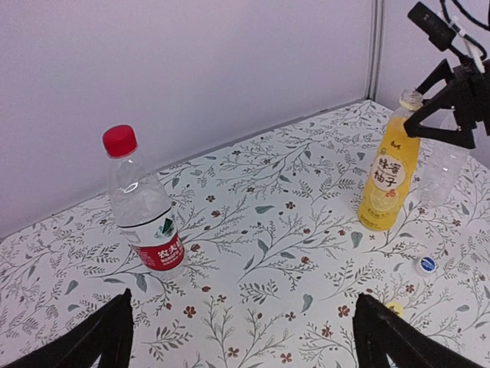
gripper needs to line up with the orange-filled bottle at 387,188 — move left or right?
right
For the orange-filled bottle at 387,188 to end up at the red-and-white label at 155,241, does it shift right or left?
left
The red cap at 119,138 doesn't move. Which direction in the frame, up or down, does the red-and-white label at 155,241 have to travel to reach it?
up
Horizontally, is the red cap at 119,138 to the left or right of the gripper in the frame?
left
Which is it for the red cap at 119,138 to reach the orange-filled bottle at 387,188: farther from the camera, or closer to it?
farther
